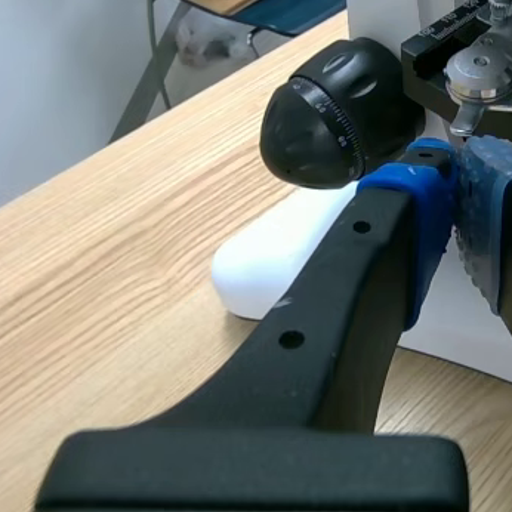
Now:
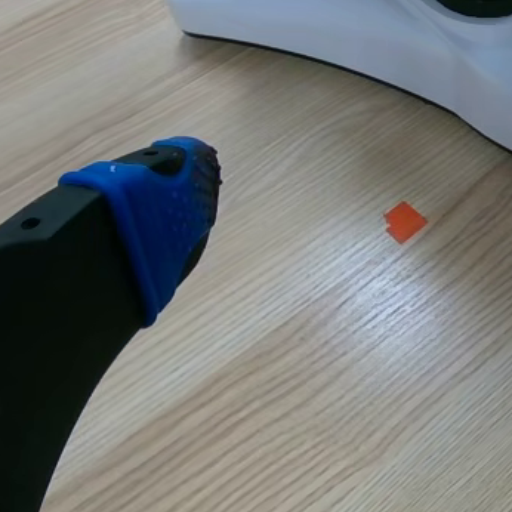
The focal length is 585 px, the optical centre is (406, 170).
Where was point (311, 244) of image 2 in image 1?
out of view
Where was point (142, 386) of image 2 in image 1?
out of view
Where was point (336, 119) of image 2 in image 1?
[454, 434]
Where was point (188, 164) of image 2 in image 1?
on the gripper
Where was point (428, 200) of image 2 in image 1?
out of view
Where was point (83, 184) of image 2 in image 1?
on the gripper
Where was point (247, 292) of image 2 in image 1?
out of view
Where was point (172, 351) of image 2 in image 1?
out of view
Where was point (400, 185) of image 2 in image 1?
out of view
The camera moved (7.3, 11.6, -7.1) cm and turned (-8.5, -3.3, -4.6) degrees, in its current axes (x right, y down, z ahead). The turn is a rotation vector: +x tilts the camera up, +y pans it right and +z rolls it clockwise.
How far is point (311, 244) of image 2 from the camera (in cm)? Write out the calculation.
Same point in image 1: out of view, so can't triangulate
Depth by eye ≈ 31.1 cm
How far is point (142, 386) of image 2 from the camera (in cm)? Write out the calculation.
Same point in image 1: out of view, so can't triangulate
Depth by eye ≈ 27.4 cm
